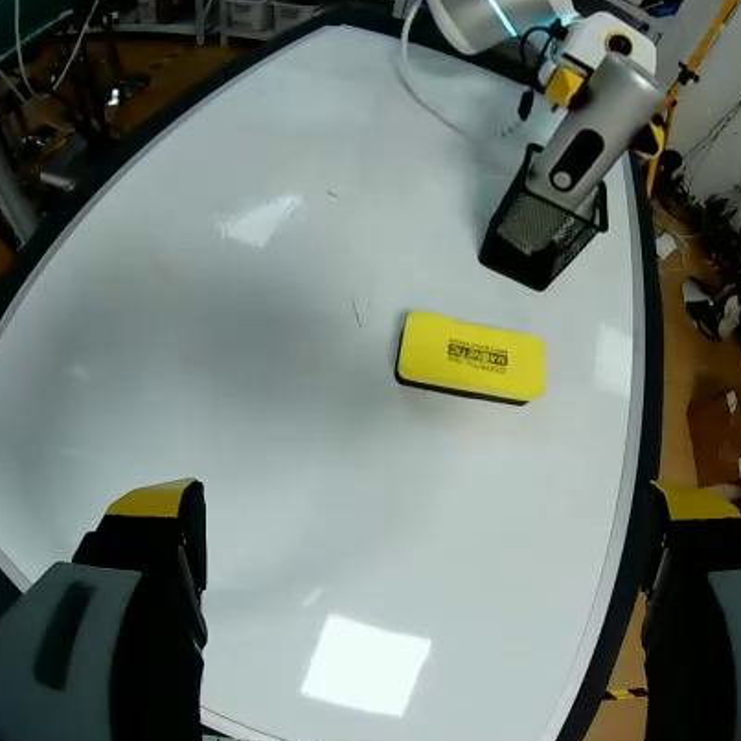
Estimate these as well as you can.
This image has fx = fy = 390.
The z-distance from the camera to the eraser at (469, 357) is 275 mm.
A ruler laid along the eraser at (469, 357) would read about 109 mm.
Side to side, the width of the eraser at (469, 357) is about 55 mm.
